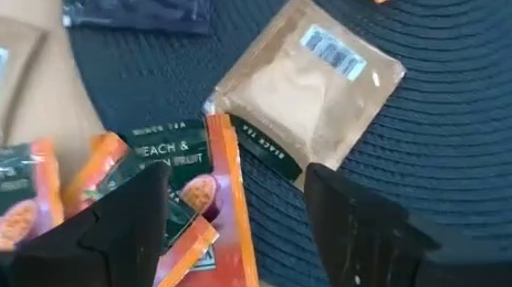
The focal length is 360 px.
If the orange peach sachet at (184, 176) and the beige sachet at (312, 93) were accidentally swapped, on which side of the beige sachet at (312, 93) would the orange peach sachet at (184, 176) then be, left or right?
Answer: right
In the camera's image, would moving the beige sachet at (312, 93) straight to the left head it toward the orange peach sachet at (184, 176)?
Answer: yes
